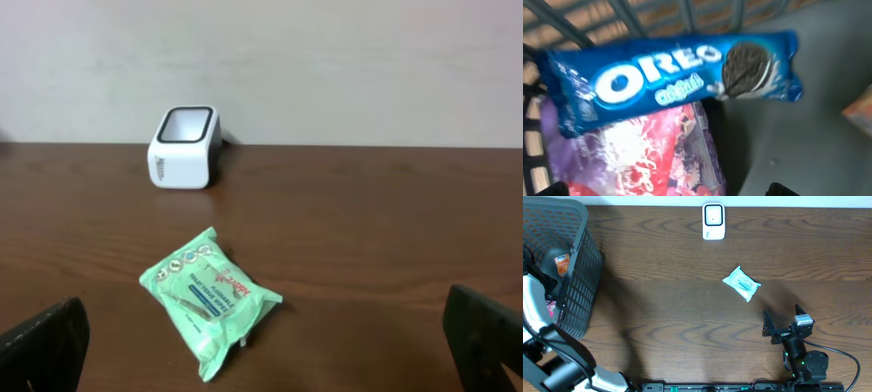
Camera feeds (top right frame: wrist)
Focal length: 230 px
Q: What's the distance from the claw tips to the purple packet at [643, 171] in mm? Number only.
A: 67
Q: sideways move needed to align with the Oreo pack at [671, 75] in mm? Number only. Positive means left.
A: -4
